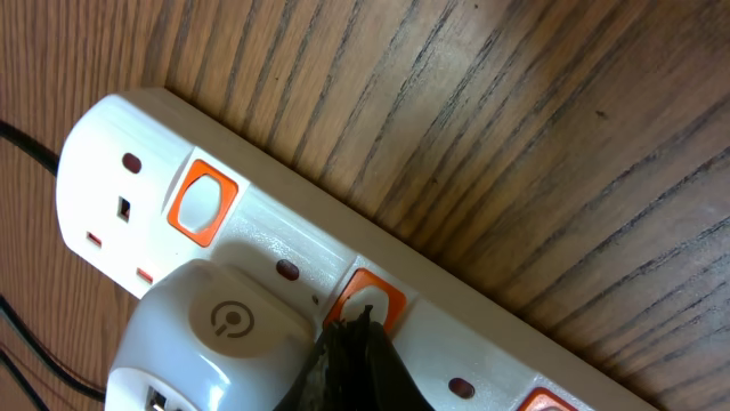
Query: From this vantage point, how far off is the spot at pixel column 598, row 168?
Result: I'd say 8.6 cm.
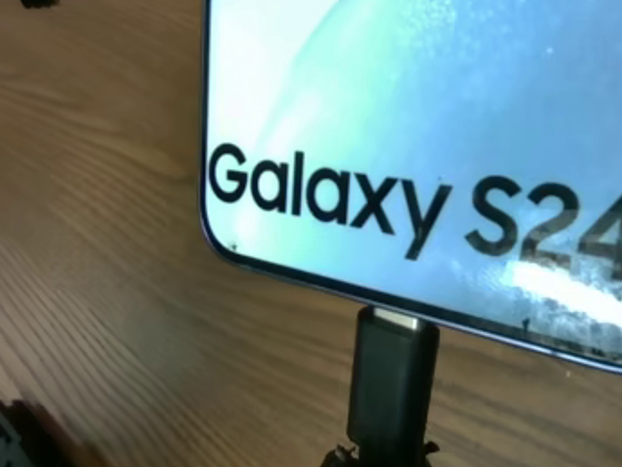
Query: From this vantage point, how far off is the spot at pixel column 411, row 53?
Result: I'd say 6.9 cm.
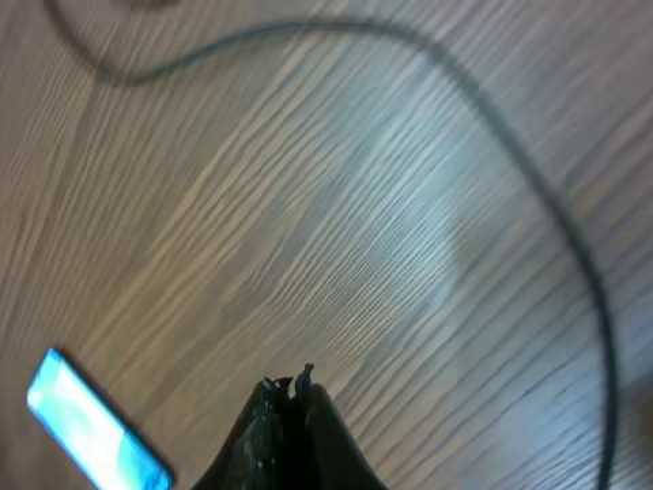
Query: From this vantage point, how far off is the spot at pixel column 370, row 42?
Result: I'd say 25.1 cm.
